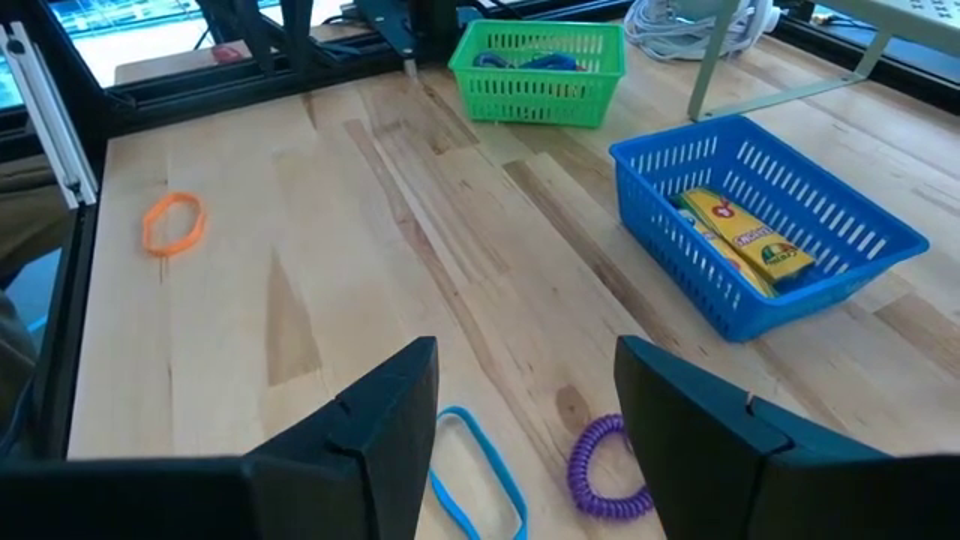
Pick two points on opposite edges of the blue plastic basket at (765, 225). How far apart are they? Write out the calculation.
True span ≈ 11.8 cm
Edge pixels: (675, 278), (810, 161)
Span in pixels = √((810 − 675)² + (278 − 161)²) = 179 px
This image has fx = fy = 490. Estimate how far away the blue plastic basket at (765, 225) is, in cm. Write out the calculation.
Distance from the camera = focal length × true span ÷ span in pixels = 490 × 11.8 ÷ 179 = 32.3 cm
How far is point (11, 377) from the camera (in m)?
0.290
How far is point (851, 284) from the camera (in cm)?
25.5
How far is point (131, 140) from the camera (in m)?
0.465
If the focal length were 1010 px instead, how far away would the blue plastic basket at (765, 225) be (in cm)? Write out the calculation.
Distance from the camera = focal length × true span ÷ span in pixels = 1010 × 11.8 ÷ 179 = 66.6 cm
